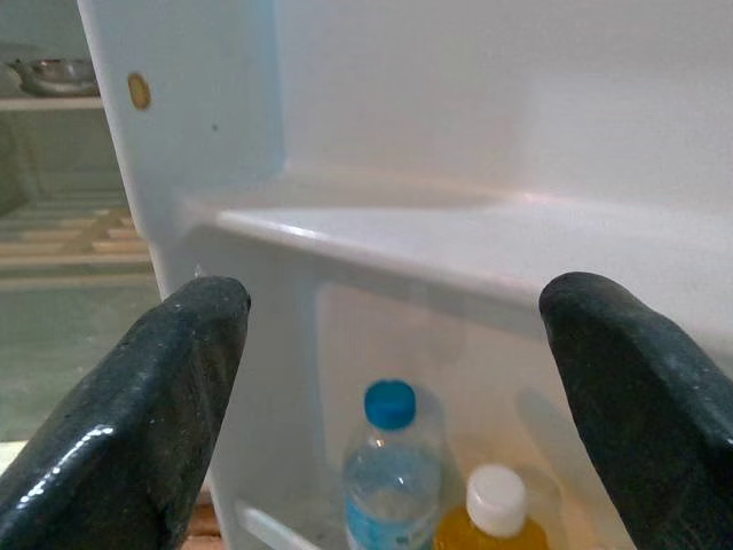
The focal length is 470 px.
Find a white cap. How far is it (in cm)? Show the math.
Pixel: (497, 493)
Opposite edges: (466, 500), (526, 500)
Span in the image = 526 − 466 = 60 px
Actual span ≈ 2.7 cm
Depth = focal length × actual span ÷ span in the image = 470 × 2.7 ÷ 60 = 21.1 cm
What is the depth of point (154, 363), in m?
0.06
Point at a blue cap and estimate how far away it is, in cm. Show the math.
Pixel: (391, 398)
Opposite edges: (364, 405), (415, 405)
Span in the image = 415 − 364 = 51 px
Actual span ≈ 2.8 cm
Depth = focal length × actual span ÷ span in the image = 470 × 2.8 ÷ 51 = 25.8 cm
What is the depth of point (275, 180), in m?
0.24
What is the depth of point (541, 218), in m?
0.18
